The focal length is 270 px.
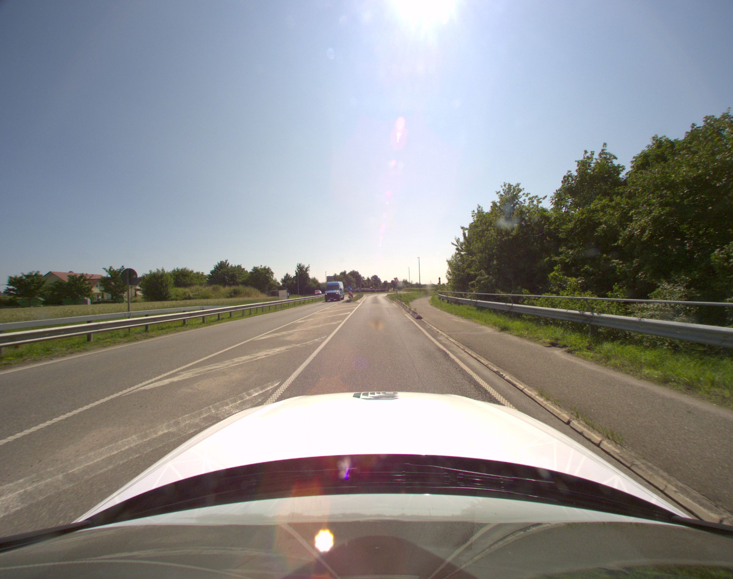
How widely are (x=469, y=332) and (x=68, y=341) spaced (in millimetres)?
12443

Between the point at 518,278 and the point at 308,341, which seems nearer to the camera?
the point at 308,341

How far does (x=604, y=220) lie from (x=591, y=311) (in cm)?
365

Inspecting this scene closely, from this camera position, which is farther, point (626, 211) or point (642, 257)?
point (626, 211)

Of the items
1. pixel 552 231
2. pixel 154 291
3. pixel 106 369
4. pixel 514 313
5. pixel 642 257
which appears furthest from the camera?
pixel 154 291

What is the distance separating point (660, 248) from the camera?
7043mm

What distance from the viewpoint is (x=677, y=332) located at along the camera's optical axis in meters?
4.84

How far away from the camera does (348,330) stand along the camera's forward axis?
10004 millimetres

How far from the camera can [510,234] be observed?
14350 mm

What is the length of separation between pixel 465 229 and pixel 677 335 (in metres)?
15.5

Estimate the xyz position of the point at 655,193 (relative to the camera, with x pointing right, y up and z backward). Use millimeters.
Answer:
(6887, 2253, -6641)

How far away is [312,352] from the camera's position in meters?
6.58

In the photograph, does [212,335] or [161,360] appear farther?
[212,335]

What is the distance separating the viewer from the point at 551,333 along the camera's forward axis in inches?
294

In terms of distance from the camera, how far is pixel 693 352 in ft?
17.0

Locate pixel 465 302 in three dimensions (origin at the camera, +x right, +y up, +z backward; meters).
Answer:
(5.77, -0.90, -16.89)

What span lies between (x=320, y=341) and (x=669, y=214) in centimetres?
917

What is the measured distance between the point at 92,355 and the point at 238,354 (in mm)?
3797

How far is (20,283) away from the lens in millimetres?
56980

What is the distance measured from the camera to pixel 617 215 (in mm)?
8367

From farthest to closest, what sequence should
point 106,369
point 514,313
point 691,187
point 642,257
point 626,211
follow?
point 514,313 > point 626,211 > point 642,257 > point 691,187 > point 106,369

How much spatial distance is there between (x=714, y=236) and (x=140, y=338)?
15.7 m

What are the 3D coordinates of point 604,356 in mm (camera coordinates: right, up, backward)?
(4486, -1296, -5290)
